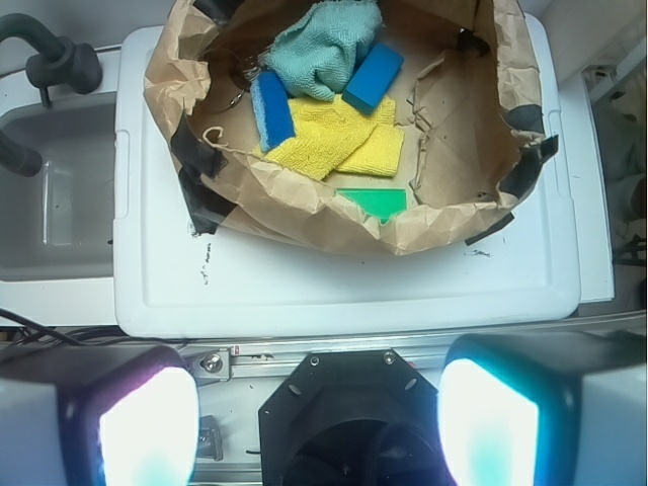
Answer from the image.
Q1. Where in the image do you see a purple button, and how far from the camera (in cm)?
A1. Can't see any purple button

